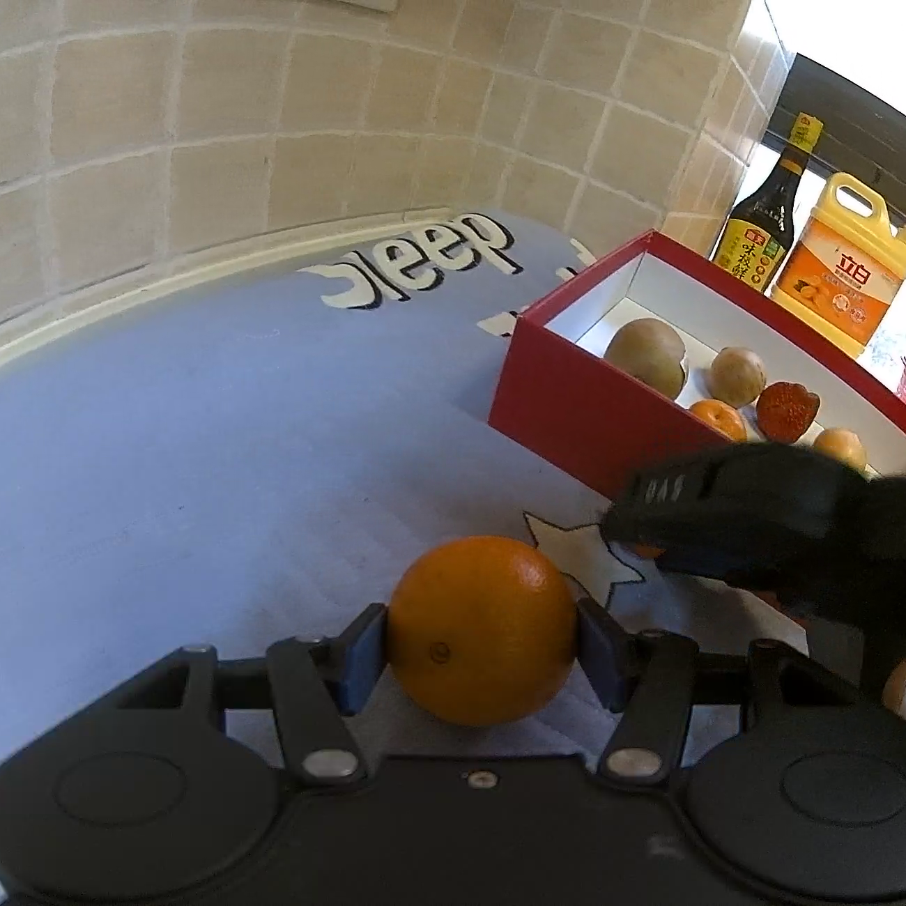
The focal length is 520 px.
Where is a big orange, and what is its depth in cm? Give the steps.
Position in the image: (481, 617)
Endpoints: (387, 631), (575, 631)
Span in pixels = 575 − 387 = 188 px
Real span ≈ 4.9 cm
Distance = focal length × real span ÷ span in pixels = 520 × 4.9 ÷ 188 = 13.6 cm
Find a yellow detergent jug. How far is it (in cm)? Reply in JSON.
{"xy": [845, 272], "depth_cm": 46.8}
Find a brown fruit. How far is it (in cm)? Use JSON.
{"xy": [644, 347], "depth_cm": 27.0}
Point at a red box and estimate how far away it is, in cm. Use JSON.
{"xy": [597, 423], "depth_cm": 23.1}
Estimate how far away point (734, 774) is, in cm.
5.2
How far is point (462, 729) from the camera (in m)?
0.15
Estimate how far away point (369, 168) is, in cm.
34.2
